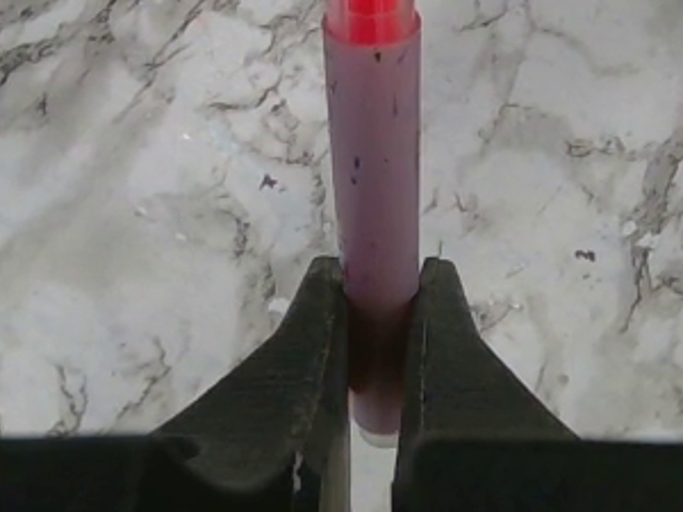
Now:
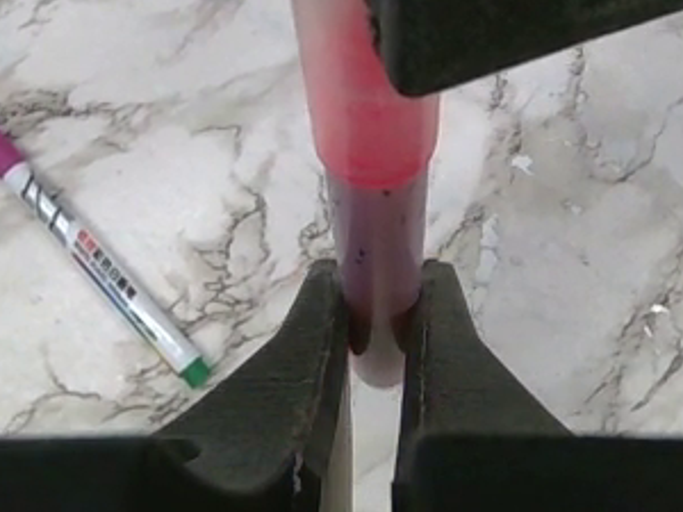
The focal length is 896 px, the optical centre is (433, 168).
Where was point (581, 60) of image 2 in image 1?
[322, 188]
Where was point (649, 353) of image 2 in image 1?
hidden
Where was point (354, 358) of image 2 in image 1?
on the gripper
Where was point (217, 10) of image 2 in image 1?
out of view
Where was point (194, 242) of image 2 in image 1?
out of view
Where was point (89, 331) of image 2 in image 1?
out of view
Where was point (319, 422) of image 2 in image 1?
on the gripper
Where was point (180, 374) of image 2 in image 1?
out of view
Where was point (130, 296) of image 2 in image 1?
out of view
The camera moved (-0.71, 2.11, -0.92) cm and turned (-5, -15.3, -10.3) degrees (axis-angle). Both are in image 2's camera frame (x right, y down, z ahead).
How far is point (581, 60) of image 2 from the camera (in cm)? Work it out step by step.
In image 1: (322, 188)
Lens distortion: small
Corrected for the turn = (322, 188) rotated by (5, 15.3, 10.3) degrees = (567, 111)
Disparity in y = 111 − 60 = 51 px
Pixels from centre = 111 − 168 = -57 px
Depth = (focal length × move down − pixels from centre × move ahead) ÷ disparity = (896 × 2.11 − (-57) × (-0.92)) ÷ 51 = (1890.56 − 52.44) ÷ 51 = 1838.12 ÷ 51 = 36.0 cm
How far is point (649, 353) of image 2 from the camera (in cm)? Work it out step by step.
In image 1: hidden, so can't triangulate
Depth by eye ≈ 34.2 cm
